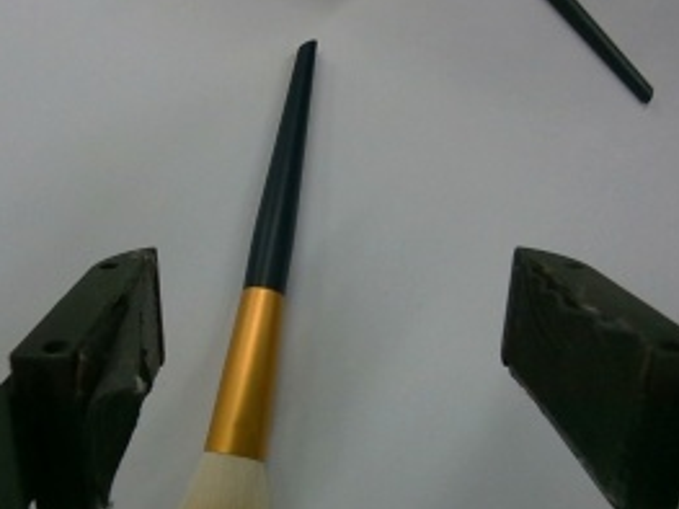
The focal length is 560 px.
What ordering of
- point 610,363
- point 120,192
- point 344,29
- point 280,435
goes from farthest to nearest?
point 344,29 > point 120,192 > point 280,435 > point 610,363

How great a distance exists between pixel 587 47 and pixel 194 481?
0.210 m

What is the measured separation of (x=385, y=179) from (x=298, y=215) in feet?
0.107

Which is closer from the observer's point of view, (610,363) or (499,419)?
(610,363)

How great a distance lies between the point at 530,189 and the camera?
195 millimetres

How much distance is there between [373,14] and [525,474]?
171 mm

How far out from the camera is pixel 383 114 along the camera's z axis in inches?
7.90

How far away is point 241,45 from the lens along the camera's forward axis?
207mm

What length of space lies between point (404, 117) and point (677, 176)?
9.7 centimetres

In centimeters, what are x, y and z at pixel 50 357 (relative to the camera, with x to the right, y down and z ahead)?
(-3.5, 1.2, 6.4)

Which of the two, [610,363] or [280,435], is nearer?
[610,363]

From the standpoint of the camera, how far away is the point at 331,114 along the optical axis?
0.650 ft

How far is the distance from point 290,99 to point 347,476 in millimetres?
122

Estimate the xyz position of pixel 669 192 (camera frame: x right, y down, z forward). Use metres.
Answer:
(0.112, -0.021, 0.201)

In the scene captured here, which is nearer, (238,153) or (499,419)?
(499,419)

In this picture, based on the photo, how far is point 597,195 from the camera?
0.197 metres

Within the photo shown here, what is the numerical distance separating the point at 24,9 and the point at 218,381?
163 mm

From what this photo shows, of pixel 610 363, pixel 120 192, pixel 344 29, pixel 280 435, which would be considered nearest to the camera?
pixel 610 363

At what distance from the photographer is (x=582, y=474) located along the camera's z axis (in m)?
0.158

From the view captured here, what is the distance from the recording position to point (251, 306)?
0.525 ft

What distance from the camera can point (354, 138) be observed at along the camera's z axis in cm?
19.5

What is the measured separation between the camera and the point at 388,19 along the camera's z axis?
22.0cm

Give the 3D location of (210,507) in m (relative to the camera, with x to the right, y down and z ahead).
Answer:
(-0.033, 0.063, 0.139)
